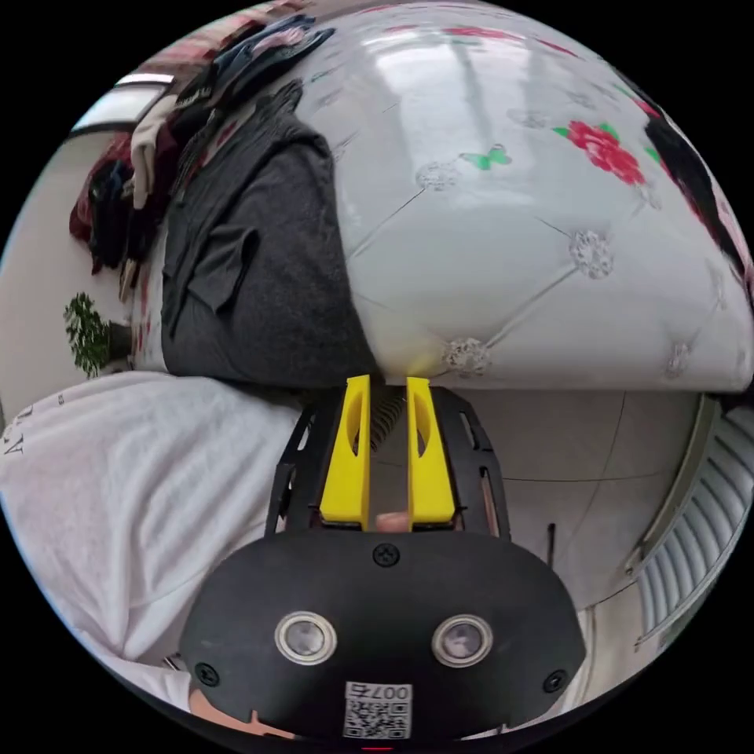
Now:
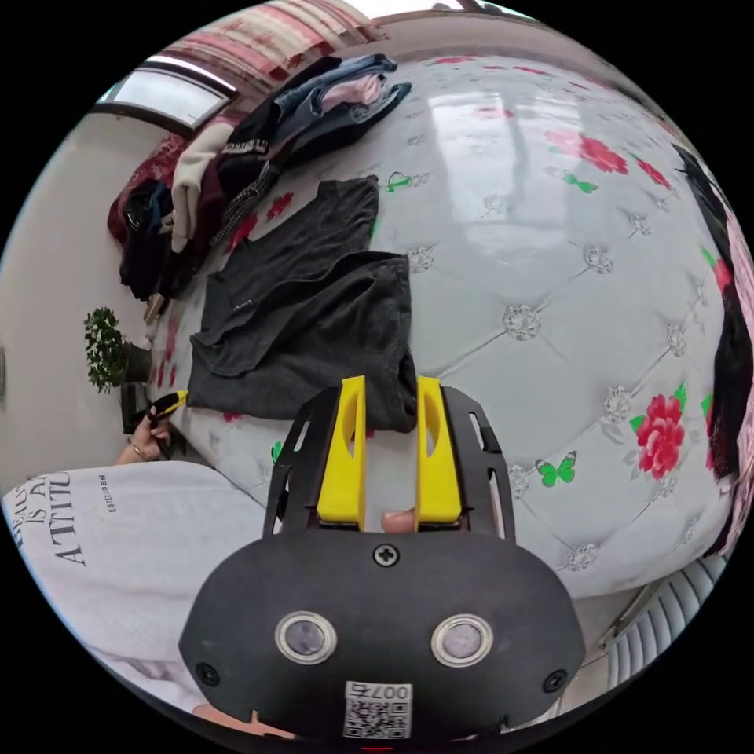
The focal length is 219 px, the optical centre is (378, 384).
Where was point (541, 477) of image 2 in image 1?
[472, 164]
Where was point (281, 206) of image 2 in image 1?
[228, 132]
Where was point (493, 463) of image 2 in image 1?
on the gripper
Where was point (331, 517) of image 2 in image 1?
on the gripper
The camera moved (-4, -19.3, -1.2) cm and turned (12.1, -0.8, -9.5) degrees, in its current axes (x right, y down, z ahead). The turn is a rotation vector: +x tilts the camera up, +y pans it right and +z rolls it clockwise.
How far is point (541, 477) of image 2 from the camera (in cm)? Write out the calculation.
Match in image 1: (472, 164)
Lens distortion: too large to triangulate
Depth by eye ≈ 13.9 cm
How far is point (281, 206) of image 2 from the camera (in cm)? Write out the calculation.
Match in image 1: (228, 132)
Lens distortion: too large to triangulate
Depth by eye ≈ 34.7 cm
